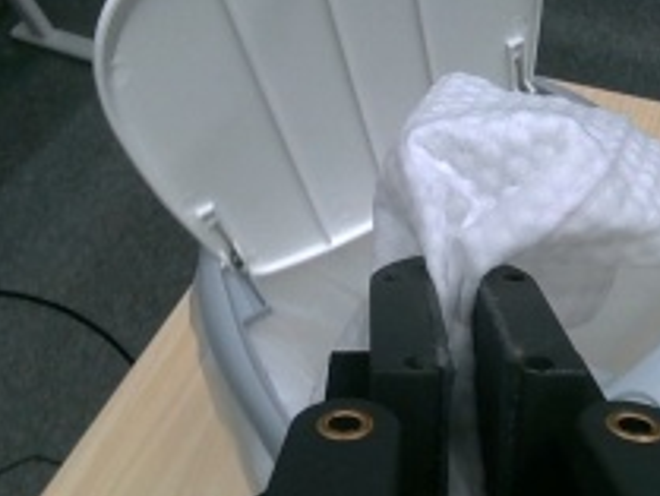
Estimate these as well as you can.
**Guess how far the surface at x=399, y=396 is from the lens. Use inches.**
3.0

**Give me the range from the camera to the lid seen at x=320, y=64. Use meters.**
0.247

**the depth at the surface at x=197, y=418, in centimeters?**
52.6

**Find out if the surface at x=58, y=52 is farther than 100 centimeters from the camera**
Yep

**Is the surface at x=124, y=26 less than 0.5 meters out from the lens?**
Yep

